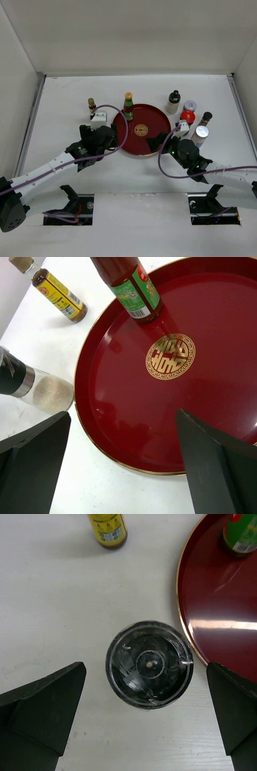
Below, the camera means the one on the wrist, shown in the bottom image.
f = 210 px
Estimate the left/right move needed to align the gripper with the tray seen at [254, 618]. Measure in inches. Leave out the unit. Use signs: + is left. -5.5
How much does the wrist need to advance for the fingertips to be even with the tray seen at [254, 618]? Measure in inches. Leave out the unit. 4.8
